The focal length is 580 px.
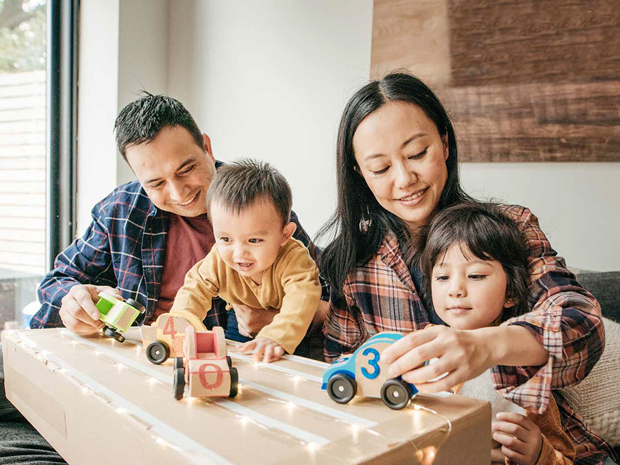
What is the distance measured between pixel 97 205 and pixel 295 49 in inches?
51.2

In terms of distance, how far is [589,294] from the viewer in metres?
0.97

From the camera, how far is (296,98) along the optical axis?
263 cm

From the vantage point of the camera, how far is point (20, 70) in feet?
8.88

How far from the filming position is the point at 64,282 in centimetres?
158

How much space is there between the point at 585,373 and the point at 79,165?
2.61m

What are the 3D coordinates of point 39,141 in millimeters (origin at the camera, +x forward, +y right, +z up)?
(2820, -1309, 439)

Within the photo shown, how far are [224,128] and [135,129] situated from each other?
58.4 inches

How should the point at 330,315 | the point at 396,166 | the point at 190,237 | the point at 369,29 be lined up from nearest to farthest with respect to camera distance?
1. the point at 396,166
2. the point at 330,315
3. the point at 190,237
4. the point at 369,29

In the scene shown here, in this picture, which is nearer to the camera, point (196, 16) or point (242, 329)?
point (242, 329)

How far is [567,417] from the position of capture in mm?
1048

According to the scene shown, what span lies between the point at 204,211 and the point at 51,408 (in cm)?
77

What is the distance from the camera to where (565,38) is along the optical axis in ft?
6.34

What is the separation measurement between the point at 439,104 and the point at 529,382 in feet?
1.89

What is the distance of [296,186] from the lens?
8.69 feet

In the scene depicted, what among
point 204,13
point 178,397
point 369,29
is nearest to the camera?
point 178,397

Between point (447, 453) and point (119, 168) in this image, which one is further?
point (119, 168)

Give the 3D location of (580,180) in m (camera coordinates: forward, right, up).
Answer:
(1.96, 0.93, 0.18)

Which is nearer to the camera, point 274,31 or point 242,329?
point 242,329

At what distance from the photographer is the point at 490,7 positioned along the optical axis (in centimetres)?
208

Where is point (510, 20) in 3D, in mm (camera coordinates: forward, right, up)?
(2032, 715, 756)

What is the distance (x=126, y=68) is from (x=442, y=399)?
2.53 meters

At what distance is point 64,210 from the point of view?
9.48ft
